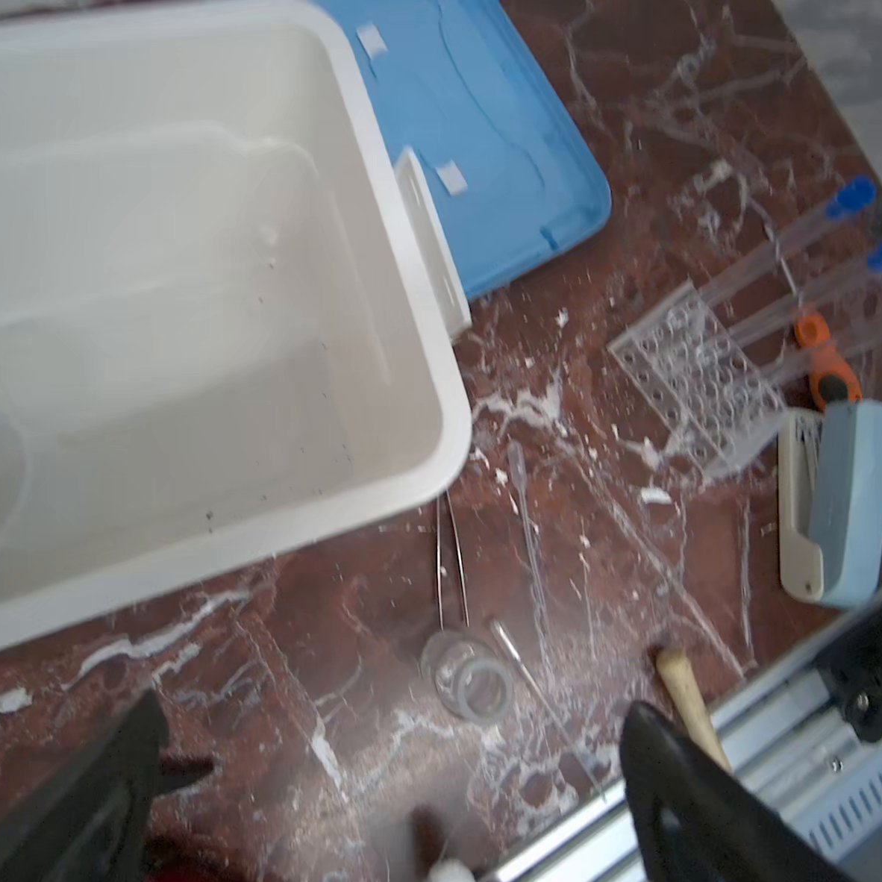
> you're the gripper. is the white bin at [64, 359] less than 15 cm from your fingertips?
nope
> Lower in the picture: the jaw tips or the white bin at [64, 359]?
the jaw tips
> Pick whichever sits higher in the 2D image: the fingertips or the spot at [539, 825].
the fingertips
